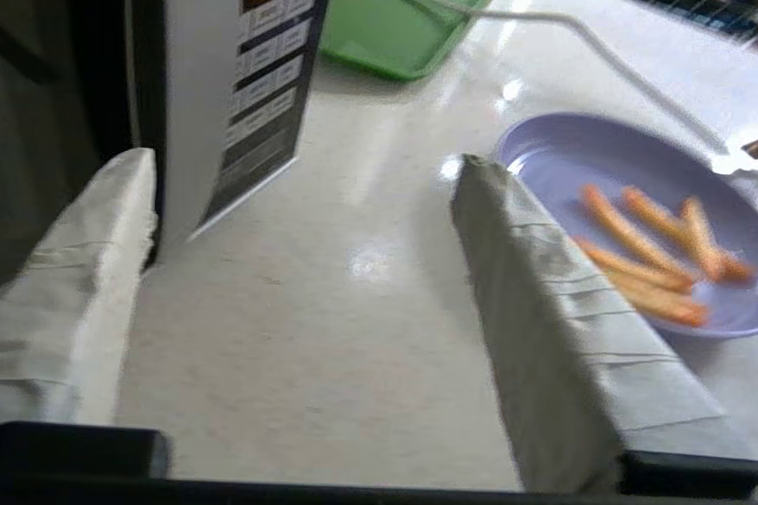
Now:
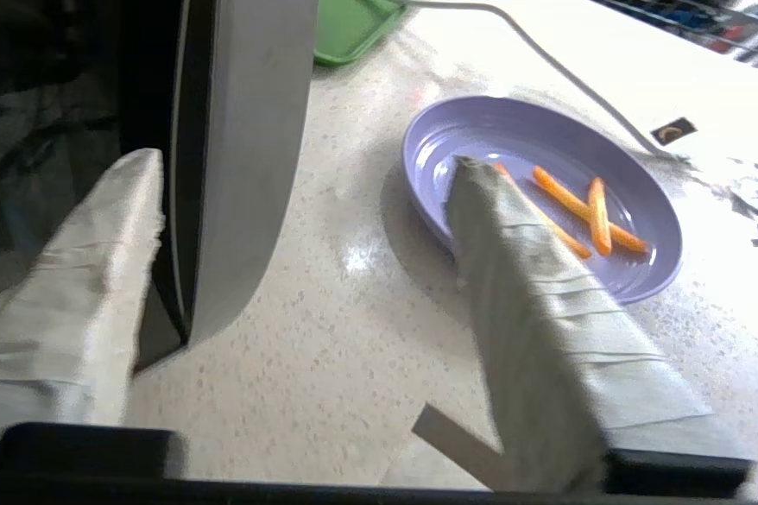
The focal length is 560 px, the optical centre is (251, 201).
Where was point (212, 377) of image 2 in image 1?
[333, 426]
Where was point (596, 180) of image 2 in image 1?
[690, 202]
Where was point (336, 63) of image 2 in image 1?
[407, 78]
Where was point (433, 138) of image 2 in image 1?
[521, 157]
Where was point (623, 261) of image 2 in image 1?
[728, 288]
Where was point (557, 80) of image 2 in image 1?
[635, 95]
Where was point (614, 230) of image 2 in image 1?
[718, 256]
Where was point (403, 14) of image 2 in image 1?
[467, 25]
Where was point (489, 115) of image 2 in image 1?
[577, 133]
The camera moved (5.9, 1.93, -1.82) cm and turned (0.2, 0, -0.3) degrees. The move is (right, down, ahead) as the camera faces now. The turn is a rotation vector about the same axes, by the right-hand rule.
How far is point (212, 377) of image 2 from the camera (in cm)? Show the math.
Match in image 1: (333, 426)
Lens distortion: small
Corrected for the turn = (333, 426) rotated by (-0.2, 0, 0.3) degrees = (332, 429)
Parallax in x = 332 - 212 = 120 px
Pixels from centre = 332 - 251 = 81 px
Depth = (focal length * move right - pixels from centre * move ahead) / parallax = (560 * 5.9 - 81 * (-1.82)) / 120 = (3304 - (-147.42)) / 120 = 3451.42 / 120 = 28.8 cm
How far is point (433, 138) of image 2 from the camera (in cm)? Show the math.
Match in image 1: (521, 157)
Lens distortion: small
Corrected for the turn = (521, 157) rotated by (-0.2, 0, 0.3) degrees = (521, 160)
Parallax in x = 521 - 433 = 88 px
Pixels from centre = 521 - 251 = 270 px
Depth = (focal length * move right - pixels from centre * move ahead) / parallax = (560 * 5.9 - 270 * (-1.82)) / 88 = (3304 - (-491.4)) / 88 = 3795.4 / 88 = 43.1 cm
